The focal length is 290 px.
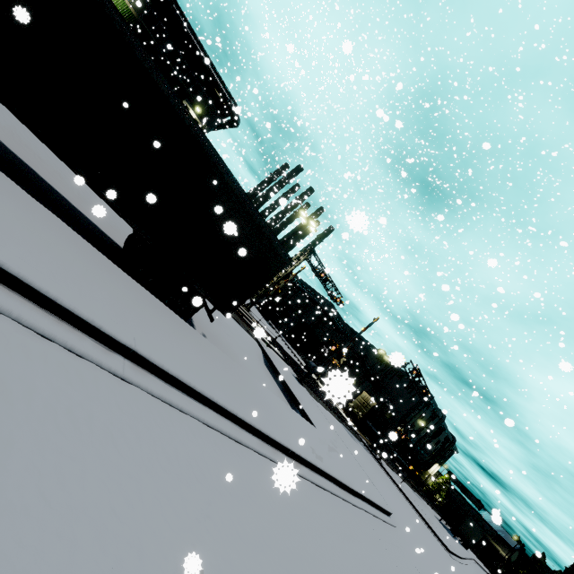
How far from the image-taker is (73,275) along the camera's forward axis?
445cm

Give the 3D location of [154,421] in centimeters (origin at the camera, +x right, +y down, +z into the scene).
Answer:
(-182, 186, 396)

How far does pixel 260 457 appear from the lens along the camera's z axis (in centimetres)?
604

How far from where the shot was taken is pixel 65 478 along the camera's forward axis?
242 centimetres

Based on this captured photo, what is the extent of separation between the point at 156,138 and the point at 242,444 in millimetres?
6984

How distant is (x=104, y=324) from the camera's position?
4117mm

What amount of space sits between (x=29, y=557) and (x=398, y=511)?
2065 cm

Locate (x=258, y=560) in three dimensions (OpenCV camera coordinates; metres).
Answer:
(-0.36, 3.51, 3.68)

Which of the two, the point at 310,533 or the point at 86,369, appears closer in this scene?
the point at 86,369

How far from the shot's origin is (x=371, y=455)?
29.1m

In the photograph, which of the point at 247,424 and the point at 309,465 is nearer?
the point at 247,424

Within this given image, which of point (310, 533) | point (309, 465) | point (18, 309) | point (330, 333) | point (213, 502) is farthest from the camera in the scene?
point (330, 333)

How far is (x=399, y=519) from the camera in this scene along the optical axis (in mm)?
15094

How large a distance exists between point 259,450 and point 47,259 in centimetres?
520

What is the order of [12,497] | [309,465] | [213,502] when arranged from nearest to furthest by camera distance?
[12,497] < [213,502] < [309,465]

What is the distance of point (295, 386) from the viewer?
16984mm

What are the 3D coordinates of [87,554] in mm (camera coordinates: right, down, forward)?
(-1491, 2000, 2145)

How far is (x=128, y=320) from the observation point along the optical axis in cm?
493

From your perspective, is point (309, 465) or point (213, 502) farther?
point (309, 465)

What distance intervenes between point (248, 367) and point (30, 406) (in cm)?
1025

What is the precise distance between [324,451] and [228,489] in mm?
7192

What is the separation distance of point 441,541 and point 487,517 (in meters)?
83.5

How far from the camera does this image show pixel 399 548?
34.5 ft
